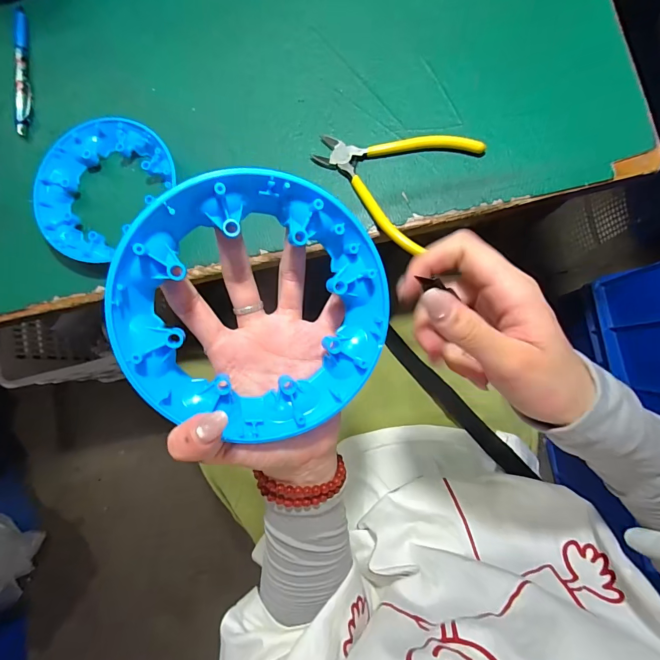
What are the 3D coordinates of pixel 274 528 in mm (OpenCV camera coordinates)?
(-40, 143, 275)

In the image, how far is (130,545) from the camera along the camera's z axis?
3.956ft

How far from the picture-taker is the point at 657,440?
0.695 feet

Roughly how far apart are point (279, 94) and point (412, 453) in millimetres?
413

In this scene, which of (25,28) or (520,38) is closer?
(520,38)

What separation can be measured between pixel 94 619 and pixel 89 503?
1.337ft

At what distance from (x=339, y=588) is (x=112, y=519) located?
46.37 inches

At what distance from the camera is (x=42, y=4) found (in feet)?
1.35

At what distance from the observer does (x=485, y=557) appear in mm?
343

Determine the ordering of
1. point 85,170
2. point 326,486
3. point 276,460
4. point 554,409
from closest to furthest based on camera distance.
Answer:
point 554,409
point 276,460
point 326,486
point 85,170

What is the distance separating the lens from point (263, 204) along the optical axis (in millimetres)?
200

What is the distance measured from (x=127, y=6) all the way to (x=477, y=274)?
0.49m

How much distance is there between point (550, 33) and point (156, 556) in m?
1.54

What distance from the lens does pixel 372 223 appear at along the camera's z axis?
349 mm

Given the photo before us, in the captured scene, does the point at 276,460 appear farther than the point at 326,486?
No

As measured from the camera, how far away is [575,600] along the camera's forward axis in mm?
282

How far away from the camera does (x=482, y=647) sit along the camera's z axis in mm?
235

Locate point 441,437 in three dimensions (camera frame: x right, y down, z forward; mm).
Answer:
(132, 127, 449)

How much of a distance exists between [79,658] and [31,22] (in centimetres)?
166.9

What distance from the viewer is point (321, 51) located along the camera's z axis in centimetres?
37.6

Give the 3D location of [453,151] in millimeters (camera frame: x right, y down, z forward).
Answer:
(112, -162, 346)

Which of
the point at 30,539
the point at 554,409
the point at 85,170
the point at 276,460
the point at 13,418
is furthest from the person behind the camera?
the point at 13,418
